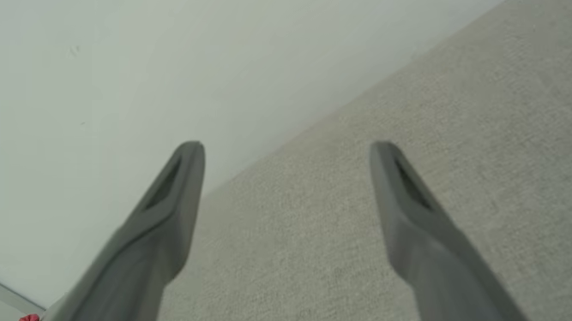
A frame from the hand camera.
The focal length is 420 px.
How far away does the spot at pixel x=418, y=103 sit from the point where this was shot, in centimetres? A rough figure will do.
Approximately 37 centimetres.
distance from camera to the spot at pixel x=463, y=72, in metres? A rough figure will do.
Approximately 0.35 metres.
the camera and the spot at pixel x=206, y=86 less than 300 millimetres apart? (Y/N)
N.
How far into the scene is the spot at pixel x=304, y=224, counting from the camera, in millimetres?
Approximately 351 millimetres.
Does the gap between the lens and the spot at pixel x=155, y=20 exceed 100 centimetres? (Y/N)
N.
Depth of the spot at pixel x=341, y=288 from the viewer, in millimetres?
Approximately 277 millimetres.
